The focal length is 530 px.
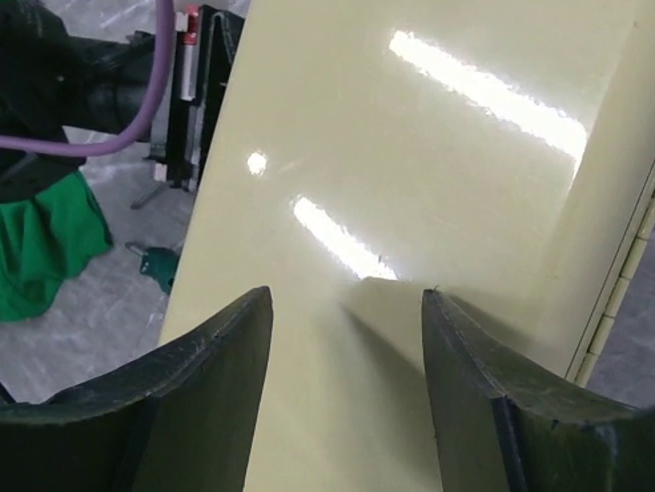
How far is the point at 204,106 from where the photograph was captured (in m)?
0.282

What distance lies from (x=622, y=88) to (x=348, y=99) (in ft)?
0.264

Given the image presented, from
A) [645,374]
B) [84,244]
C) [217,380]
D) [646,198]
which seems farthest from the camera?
[84,244]

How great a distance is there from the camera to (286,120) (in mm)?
183

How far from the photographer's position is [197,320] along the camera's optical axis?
0.205m

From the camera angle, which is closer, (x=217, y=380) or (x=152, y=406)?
(x=152, y=406)

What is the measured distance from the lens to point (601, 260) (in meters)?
0.137

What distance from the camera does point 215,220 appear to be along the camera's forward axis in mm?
202

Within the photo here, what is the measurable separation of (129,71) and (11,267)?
11.33 inches

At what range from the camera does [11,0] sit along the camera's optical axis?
25.1 cm

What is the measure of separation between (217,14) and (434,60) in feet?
0.546

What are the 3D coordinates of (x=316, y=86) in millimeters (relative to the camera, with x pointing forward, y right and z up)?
(176, -4, 54)

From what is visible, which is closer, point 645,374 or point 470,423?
point 470,423

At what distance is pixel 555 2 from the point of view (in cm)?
13.3

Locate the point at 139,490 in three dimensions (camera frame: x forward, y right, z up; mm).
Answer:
(66, -23, -30)

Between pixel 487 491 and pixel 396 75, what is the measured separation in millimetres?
124

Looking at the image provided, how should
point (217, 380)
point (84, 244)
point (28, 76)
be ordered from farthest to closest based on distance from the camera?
point (84, 244), point (28, 76), point (217, 380)

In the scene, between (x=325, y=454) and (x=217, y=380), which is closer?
(x=217, y=380)

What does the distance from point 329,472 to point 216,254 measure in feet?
0.287

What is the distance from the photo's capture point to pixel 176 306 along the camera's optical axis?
0.212m

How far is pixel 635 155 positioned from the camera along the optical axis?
12.9cm

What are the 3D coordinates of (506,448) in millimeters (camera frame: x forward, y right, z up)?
(61, 21, -24)

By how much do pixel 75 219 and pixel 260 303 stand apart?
0.415 m
